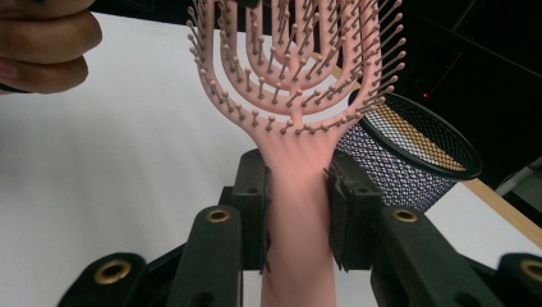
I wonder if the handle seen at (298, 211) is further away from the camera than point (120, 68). nope
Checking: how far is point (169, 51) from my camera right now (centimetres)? 36 cm
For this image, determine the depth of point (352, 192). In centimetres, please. 7 cm
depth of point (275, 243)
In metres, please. 0.09 m
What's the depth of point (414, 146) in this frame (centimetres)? 20 cm
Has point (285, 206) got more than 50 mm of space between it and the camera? yep
